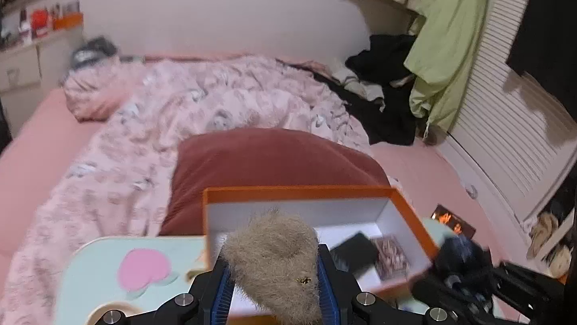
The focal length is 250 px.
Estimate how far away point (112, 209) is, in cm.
36.1
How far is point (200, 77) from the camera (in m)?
0.75
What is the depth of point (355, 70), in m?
1.18
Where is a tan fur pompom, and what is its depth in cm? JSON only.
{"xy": [270, 256], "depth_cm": 9.6}
